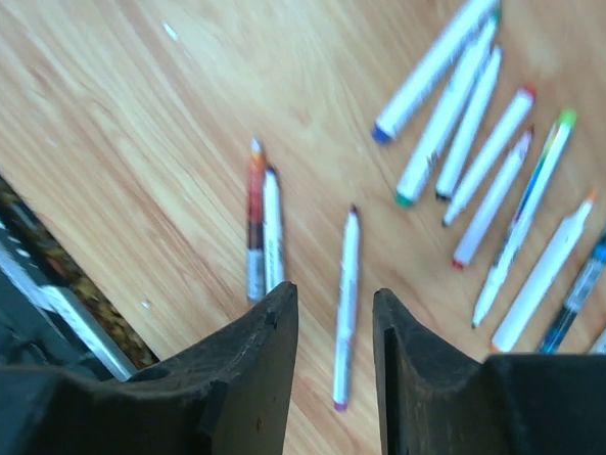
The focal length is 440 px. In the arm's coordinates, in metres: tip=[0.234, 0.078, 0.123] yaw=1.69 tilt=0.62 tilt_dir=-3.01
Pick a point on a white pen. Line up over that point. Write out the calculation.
White pen: pixel (347, 307)
Going straight down, the gripper lands at: (345, 226)
Gap right in the image ~ 0.001 m
Gap up in the image ~ -0.049 m
Image right, in the arm's axes = (cos(yaw), sin(yaw)) = (cos(1.69), sin(1.69)) = (-0.119, 0.993)
Image up, in the arm's axes = (-sin(yaw), cos(yaw)) = (-0.993, -0.119)
Move = gap right * image right + gap up * image up = 0.001 * (-0.119, 0.993) + (-0.049) * (-0.993, -0.119) = (0.049, 0.007) m
Target = tip + move = (0.234, 0.078) + (0.049, 0.007) = (0.283, 0.085) m
Distance to move = sqrt(0.049**2 + 0.007**2) = 0.049 m
Lined up before moving (within 0.02 m)? 0.049 >= 0.02, so no
